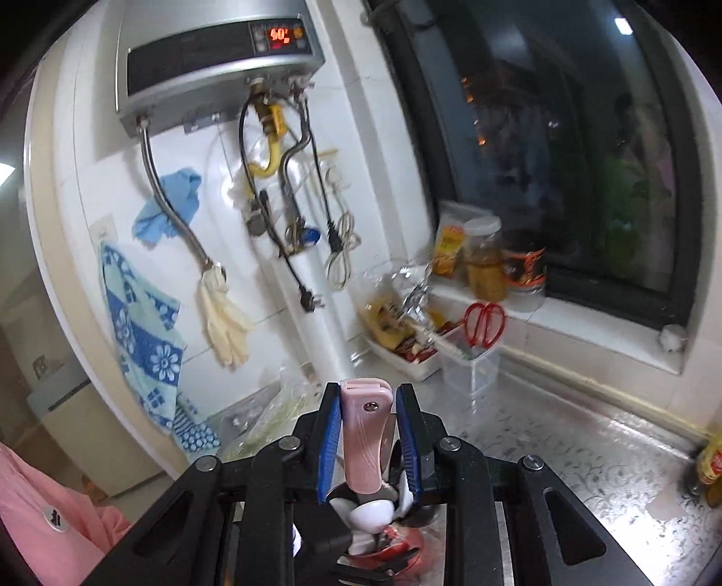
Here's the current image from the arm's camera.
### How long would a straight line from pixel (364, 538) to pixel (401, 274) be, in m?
0.519 m

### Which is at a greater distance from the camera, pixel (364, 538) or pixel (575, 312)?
pixel (575, 312)

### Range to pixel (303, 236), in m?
0.460 m

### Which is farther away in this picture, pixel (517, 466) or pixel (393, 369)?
pixel (393, 369)

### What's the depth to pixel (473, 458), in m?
0.066 m

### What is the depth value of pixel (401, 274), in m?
0.606 m

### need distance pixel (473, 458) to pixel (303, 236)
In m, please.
0.453 m

